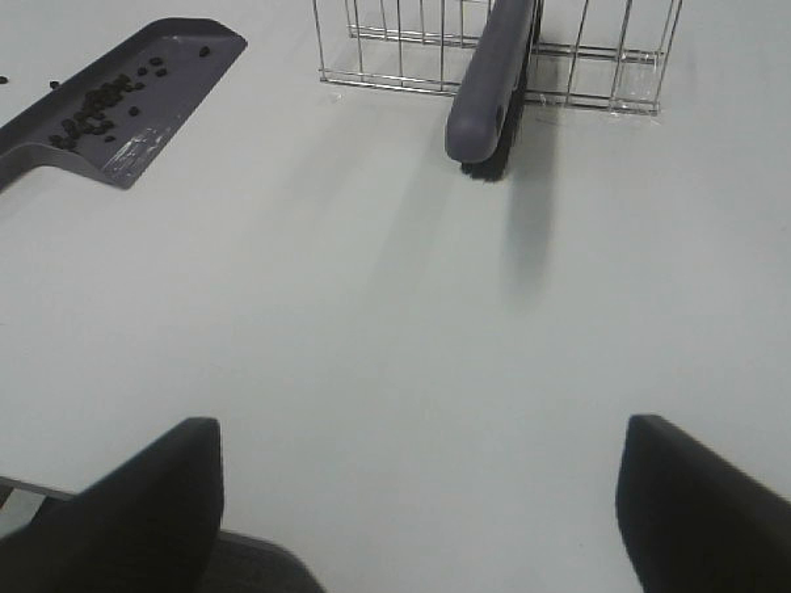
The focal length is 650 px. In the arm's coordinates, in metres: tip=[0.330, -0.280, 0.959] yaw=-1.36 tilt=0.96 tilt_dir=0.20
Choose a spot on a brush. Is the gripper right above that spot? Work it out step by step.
Brush: at (492, 85)
Spot straight below the gripper: below the image
Error right in the image ≈ 0.049 m
Error up in the image ≈ 0.266 m
Image right, in the arm's axes = (cos(yaw), sin(yaw)) = (cos(-1.36), sin(-1.36)) = (0.209, -0.978)
Image up, in the arm's axes = (-sin(yaw), cos(yaw)) = (0.978, 0.209)
Move = error right × image right + error up × image up = 0.049 × (0.209, -0.978) + 0.266 × (0.978, 0.209) = (0.270, 0.008) m
Goal = tip + move = (0.330, -0.280) + (0.270, 0.008) = (0.600, -0.272) m
Distance to move = √(0.270² + 0.008²) = 0.270 m
Lined up (within 0.02 m)? 0.270 ≥ 0.02, so no
